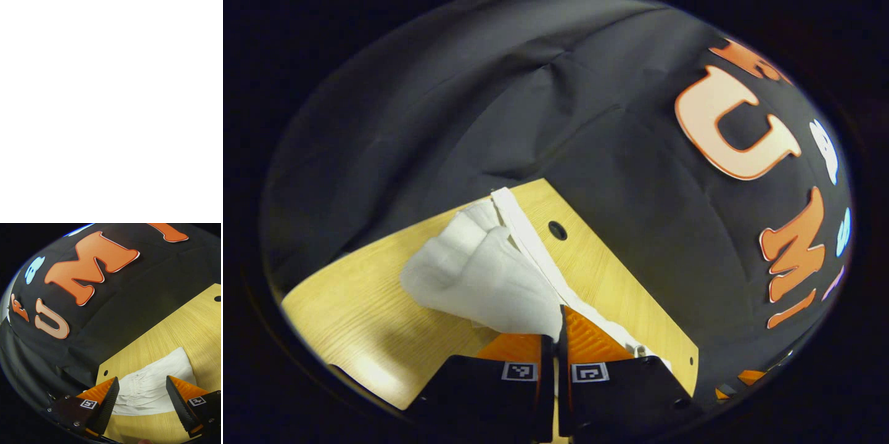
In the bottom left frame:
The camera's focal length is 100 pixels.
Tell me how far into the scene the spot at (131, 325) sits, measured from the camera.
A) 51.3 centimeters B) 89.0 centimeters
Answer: A) 51.3 centimeters
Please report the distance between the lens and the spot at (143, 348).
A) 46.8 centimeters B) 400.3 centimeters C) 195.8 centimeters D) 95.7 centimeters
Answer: A) 46.8 centimeters
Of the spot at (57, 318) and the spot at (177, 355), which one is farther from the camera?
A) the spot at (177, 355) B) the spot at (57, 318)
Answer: B) the spot at (57, 318)
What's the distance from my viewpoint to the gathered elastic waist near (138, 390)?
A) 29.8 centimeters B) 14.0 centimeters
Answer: A) 29.8 centimeters
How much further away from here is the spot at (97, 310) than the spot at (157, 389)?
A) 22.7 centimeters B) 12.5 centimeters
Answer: A) 22.7 centimeters
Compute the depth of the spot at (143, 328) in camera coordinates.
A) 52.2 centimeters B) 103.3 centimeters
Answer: A) 52.2 centimeters
